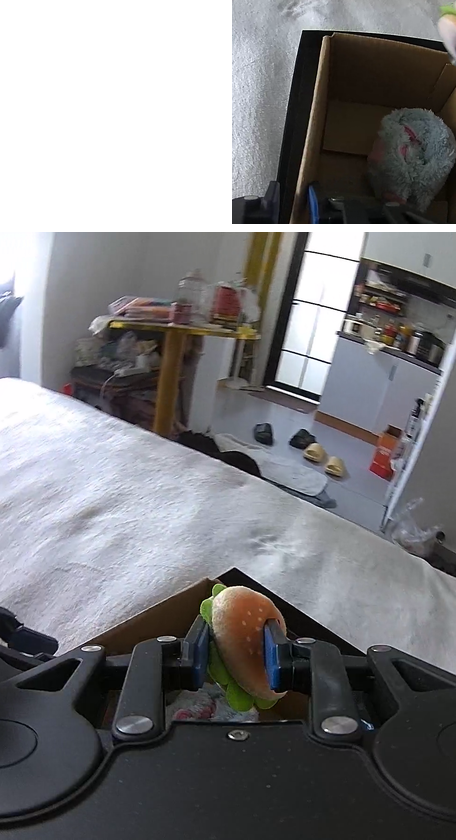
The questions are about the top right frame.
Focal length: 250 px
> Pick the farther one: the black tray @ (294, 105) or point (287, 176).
The black tray @ (294, 105).
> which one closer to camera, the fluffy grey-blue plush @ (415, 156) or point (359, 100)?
The fluffy grey-blue plush @ (415, 156).
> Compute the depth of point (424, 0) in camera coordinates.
Approx. 44 centimetres.
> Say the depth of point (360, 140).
Approx. 23 centimetres.
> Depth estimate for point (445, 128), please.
Approx. 19 centimetres.
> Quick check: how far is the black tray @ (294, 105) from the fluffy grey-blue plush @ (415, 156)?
Approx. 13 centimetres.
